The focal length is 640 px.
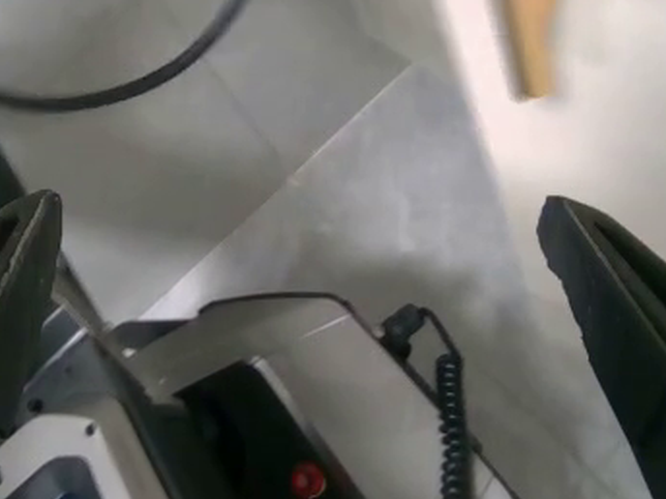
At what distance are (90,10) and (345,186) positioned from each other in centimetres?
49.8

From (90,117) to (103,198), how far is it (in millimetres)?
135

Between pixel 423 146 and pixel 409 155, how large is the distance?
0.026 m

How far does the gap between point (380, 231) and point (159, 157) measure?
0.367 meters

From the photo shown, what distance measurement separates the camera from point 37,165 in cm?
78.1

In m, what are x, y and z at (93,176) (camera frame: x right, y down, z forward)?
(-0.331, -0.100, 0.837)

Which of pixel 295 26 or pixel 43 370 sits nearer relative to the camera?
pixel 43 370

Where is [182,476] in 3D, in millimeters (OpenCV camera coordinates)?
(-91, 136, 375)

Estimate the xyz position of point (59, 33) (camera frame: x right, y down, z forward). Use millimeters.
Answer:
(-314, -247, 683)

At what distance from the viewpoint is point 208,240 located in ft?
3.376

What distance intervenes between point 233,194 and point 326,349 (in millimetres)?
443

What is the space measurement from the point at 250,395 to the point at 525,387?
412mm

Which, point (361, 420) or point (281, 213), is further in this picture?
point (281, 213)

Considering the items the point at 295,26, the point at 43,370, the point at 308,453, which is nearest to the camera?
the point at 43,370

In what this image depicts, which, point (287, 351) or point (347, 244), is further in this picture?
point (347, 244)

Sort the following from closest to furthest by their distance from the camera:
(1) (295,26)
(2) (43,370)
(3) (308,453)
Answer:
1. (2) (43,370)
2. (3) (308,453)
3. (1) (295,26)

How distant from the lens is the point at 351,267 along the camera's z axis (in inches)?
40.53

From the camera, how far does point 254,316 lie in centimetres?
66.6

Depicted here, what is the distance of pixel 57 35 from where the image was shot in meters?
0.684

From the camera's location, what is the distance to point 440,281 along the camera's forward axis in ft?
3.139

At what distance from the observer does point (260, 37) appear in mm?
820

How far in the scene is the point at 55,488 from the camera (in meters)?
0.368

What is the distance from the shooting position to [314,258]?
106.5 cm
